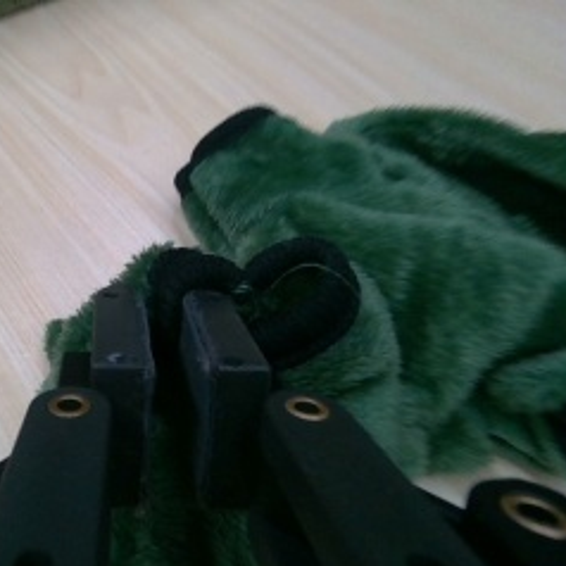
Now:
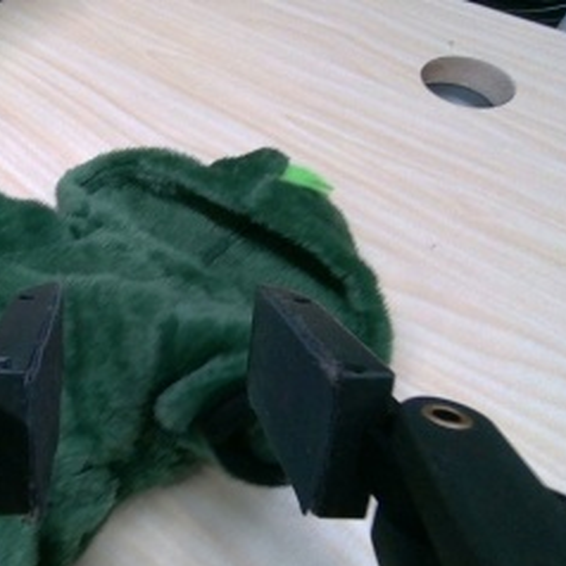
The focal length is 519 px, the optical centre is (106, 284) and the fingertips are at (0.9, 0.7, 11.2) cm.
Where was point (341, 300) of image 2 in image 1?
out of view
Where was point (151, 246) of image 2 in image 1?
[466, 209]
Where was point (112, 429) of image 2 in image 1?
[457, 387]
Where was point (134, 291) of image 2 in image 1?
[508, 241]
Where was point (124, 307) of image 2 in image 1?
[502, 256]
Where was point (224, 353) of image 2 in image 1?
out of view
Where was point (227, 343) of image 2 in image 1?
out of view
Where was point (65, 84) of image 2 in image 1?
[299, 37]
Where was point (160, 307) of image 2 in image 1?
[549, 265]
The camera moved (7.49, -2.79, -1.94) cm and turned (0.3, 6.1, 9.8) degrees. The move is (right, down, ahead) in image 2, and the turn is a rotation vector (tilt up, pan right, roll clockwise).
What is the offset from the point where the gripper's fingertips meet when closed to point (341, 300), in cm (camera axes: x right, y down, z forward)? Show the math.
Match in image 1: out of view, so can't triangulate
Depth ≈ 19.3 cm
Right of the camera = (x − centre x) × depth ÷ focal length = (341 − 106) × 19.3 ÷ 519 = 8.7 cm
Down from the camera = (y − centre y) × depth ÷ focal length = (300 − 284) × 19.3 ÷ 519 = 0.6 cm
Offset = (right, down, depth) − fingertips = (8.7, 0.6, 19.3) − (0.9, 0.7, 11.2) = (7.8, -0.1, 8.1) cm
Between the fingers? no
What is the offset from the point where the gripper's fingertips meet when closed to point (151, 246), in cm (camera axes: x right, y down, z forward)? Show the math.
Match in image 1: (466, 209)
Lens distortion: small
With the camera's turn undone = (466, 209) rotated by (-0.3, -6.1, -9.8) degrees = (373, 165)
Shift in x = 373 − 151 = 222 px
Pixels from centre = 373 − 106 = 267 px
Depth = (focal length × move right − pixels from centre × move ahead) ÷ shift = (519 × 7.49 − 267 × (-1.94)) ÷ 222 = (3887.31 − (-517.98)) ÷ 222 = 4405.29 ÷ 222 = 19.8 cm
Right of the camera = (x − centre x) × depth ÷ focal length = (151 − 106) × 19.8 ÷ 519 = 1.7 cm
Down from the camera = (y − centre y) × depth ÷ focal length = (246 − 284) × 19.8 ÷ 519 = -1.4 cm
Offset = (right, down, depth) − fingertips = (1.7, -1.4, 19.8) − (0.9, 0.7, 11.2) = (0.8, -2.1, 8.6) cm
Between the fingers? no
